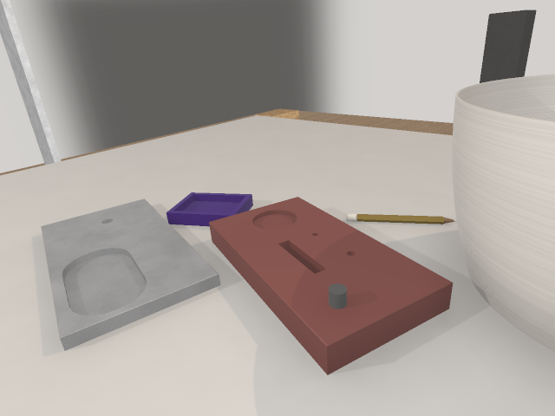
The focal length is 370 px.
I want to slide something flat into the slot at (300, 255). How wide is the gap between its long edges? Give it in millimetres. 9
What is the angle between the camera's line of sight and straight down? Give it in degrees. 66
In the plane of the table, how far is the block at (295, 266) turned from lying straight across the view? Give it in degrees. 61
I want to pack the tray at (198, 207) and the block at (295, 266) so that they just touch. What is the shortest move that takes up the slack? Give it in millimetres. 13
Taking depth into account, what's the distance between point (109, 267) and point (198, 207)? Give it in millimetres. 122
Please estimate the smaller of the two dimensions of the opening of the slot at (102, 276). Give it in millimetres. 51
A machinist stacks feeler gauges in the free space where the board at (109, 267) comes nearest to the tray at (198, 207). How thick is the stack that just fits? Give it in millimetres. 4
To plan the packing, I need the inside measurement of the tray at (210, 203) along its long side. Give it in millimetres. 63
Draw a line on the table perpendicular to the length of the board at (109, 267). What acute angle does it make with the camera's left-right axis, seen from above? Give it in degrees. 32
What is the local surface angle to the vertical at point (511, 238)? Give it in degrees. 10
